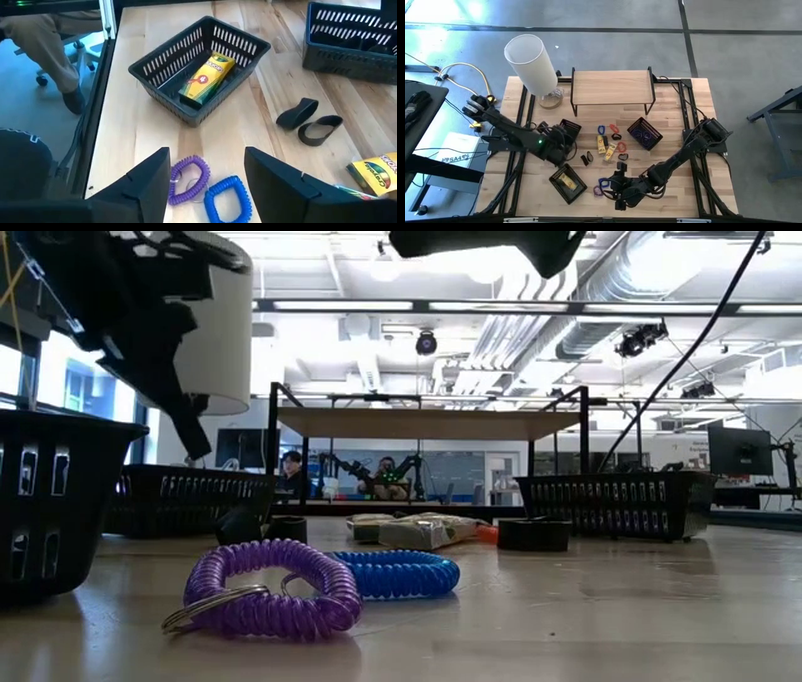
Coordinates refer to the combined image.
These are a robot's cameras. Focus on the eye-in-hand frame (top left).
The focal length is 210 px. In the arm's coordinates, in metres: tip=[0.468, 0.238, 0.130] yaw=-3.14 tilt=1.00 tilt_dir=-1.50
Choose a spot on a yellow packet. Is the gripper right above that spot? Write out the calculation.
Yellow packet: at (206, 78)
Spot straight below the gripper: (215, 211)
Gap right in the picture: about -0.002 m
Gap up in the picture: about 0.171 m
Picture right, in the arm's axes = (cos(yaw), sin(yaw)) = (cos(-3.14), sin(-3.14)) = (-1.000, -0.002)
Picture up, in the arm's axes = (-sin(yaw), cos(yaw)) = (0.002, -1.000)
Move = gap right * picture right + gap up * picture up = -0.002 * (-1.000, -0.002) + 0.171 * (0.002, -1.000) = (0.002, -0.171) m
New position = tip + move = (0.468, 0.238) + (0.002, -0.171) = (0.470, 0.067) m
Length of the move = sqrt(0.002^2 + (-0.171)^2) = 0.171 m
Lined up (within 0.02 m)? 0.171 >= 0.02, so no
